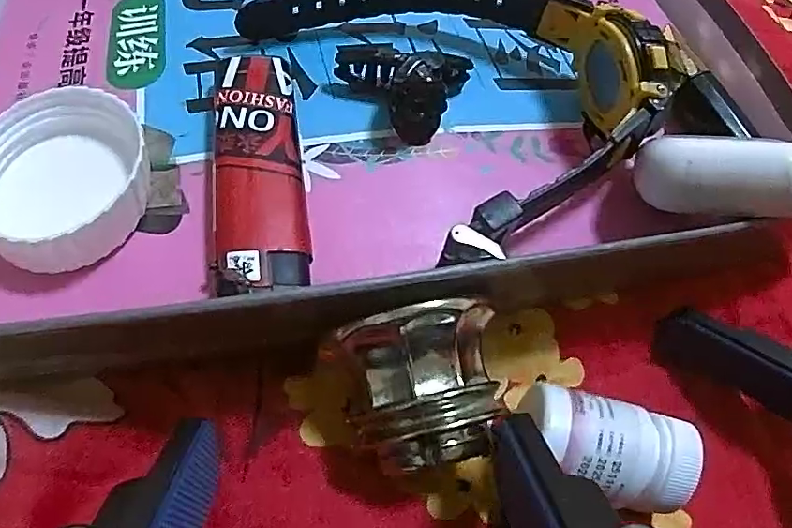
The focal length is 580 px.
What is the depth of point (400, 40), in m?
0.184
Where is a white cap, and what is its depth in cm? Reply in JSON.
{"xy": [56, 173], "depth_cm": 14.0}
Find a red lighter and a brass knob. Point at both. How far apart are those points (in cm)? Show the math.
Red lighter: at (260, 216), depth: about 13.5 cm
Brass knob: at (425, 406), depth: about 11.4 cm
Gap across the image: about 5.5 cm
Depth gap = 13.5 - 11.4 = 2.1 cm
Straight-line distance = sqrt(gap across the image^2 + depth gap^2) = sqrt(5.5^2 + 2.1^2) = 5.9 cm
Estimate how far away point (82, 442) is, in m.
0.120
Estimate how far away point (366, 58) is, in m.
0.160
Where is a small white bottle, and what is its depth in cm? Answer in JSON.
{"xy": [645, 461], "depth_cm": 11.7}
